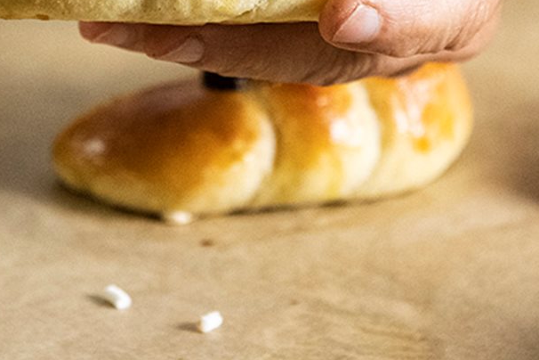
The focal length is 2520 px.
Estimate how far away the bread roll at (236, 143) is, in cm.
63.1
